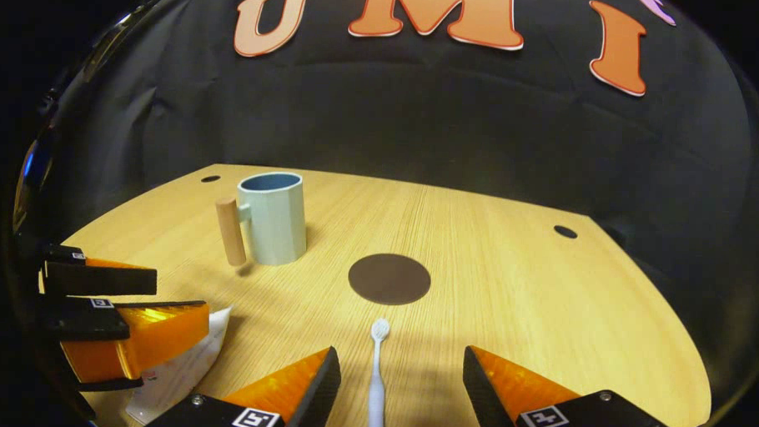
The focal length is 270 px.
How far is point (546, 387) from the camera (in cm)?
8.8
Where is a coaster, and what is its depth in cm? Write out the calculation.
Pixel: (389, 279)
Edge pixels: (349, 279), (430, 279)
Apparent span = 430 - 349 = 81 px
Physical span: about 8.1 cm
Distance = focal length * physical span / apparent span = 270 * 8.1 / 81 = 27.0 cm
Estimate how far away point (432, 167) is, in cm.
52.7
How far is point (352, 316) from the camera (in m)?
0.213
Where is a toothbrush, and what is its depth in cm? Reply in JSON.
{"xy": [376, 407], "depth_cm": 13.7}
